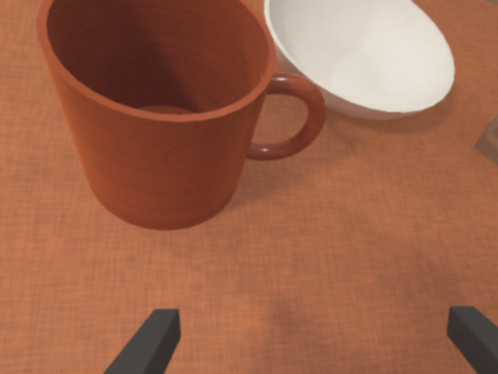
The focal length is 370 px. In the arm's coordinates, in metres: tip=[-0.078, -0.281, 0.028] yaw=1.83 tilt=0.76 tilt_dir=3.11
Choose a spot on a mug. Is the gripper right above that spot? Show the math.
Mug: at (175, 78)
Where the gripper would land if lowered vertically: (255, 356)
Error right in the picture ≈ -0.058 m
Error up in the picture ≈ 0.149 m
Picture right, in the arm's axes = (cos(yaw), sin(yaw)) = (cos(1.83), sin(1.83)) = (-0.256, 0.967)
Picture up, in the arm's axes = (-sin(yaw), cos(yaw)) = (-0.967, -0.256)
Move = error right · picture right + error up · picture up = -0.058 · (-0.256, 0.967) + 0.149 · (-0.967, -0.256) = (-0.129, -0.094) m
Target = tip + move = (-0.078, -0.281) + (-0.129, -0.094) = (-0.207, -0.375) m
Distance to move = √((-0.129)² + (-0.094)²) = 0.160 m
Lined up (within 0.02 m)? 0.160 ≥ 0.02, so no
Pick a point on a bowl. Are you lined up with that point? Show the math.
Bowl: at (364, 53)
Where the gripper would land if lowered vertically: (255, 356)
Error right in the picture ≈ 0.087 m
Error up in the picture ≈ 0.244 m
Picture right, in the arm's axes = (cos(yaw), sin(yaw)) = (cos(1.83), sin(1.83)) = (-0.256, 0.967)
Picture up, in the arm's axes = (-sin(yaw), cos(yaw)) = (-0.967, -0.256)
Move = error right · picture right + error up · picture up = 0.087 · (-0.256, 0.967) + 0.244 · (-0.967, -0.256) = (-0.258, 0.022) m
Target = tip + move = (-0.078, -0.281) + (-0.258, 0.022) = (-0.336, -0.259) m
Distance to move = √((-0.258)² + 0.022²) = 0.259 m
Lined up (within 0.02 m)? 0.259 ≥ 0.02, so no
